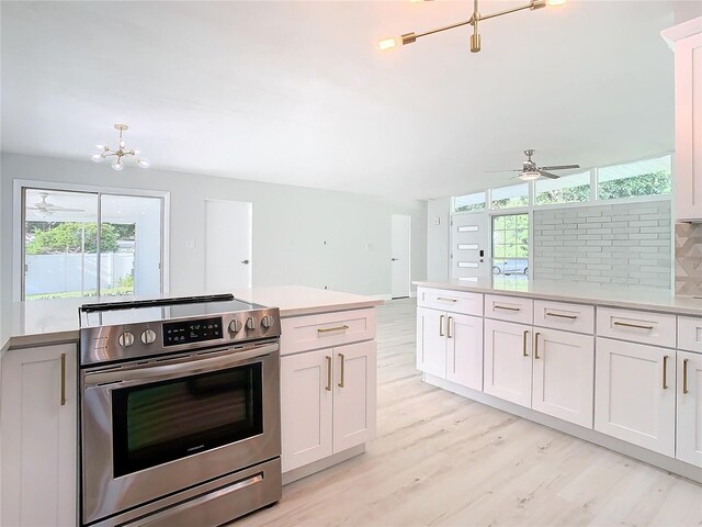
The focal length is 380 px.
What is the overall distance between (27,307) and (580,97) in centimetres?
408

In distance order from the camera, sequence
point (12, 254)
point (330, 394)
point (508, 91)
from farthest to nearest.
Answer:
point (12, 254) → point (508, 91) → point (330, 394)

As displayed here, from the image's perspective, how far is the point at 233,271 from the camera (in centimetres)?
655

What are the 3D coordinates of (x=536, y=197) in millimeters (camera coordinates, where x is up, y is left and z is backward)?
(1214, -3400, -6992)

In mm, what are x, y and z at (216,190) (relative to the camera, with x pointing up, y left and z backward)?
(1186, 2184, -6215)

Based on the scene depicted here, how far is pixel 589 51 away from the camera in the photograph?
250 cm

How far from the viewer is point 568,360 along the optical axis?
2270mm

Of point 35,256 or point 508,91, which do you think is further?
point 35,256

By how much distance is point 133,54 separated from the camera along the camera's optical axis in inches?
95.7

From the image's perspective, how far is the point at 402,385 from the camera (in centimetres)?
320

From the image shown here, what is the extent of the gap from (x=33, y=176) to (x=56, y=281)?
1366 millimetres

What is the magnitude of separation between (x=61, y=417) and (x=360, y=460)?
1.39 m

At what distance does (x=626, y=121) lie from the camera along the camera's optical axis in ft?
12.8

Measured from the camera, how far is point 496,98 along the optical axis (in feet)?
10.6

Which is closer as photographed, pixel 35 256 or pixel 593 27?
pixel 593 27

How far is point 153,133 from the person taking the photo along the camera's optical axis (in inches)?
157

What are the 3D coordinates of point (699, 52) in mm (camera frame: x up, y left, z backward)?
(1079, -1780, -1954)

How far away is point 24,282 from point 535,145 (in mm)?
6589

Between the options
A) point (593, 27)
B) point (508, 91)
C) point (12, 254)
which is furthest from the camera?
point (12, 254)

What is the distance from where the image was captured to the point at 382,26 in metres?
2.19

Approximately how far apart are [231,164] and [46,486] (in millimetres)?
4686

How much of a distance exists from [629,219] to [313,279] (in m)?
5.35

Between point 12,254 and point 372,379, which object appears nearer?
point 372,379
